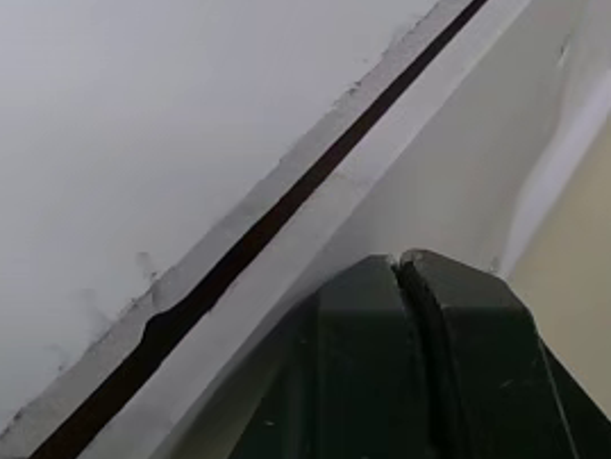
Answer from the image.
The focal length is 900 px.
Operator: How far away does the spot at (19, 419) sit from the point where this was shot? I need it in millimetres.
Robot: 73 mm
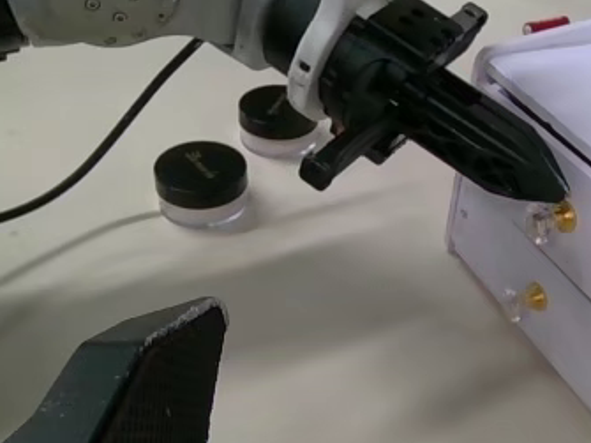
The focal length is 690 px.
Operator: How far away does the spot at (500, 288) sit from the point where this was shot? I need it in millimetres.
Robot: 347 mm
